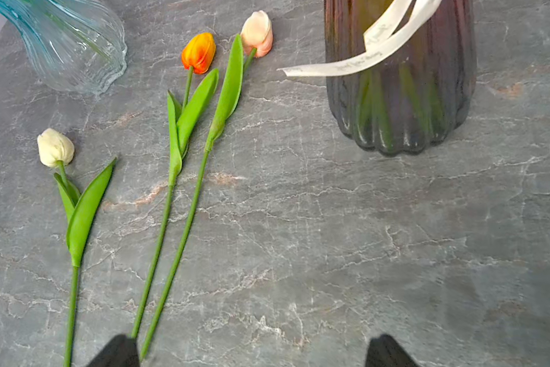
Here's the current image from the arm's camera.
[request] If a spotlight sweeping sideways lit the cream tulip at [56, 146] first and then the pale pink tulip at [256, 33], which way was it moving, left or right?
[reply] right
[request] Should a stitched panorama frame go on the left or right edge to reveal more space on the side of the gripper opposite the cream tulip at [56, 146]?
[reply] right
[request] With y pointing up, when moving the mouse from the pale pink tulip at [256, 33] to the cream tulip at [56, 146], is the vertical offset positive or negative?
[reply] negative
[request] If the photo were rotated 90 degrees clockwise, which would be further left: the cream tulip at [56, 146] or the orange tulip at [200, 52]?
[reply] the cream tulip
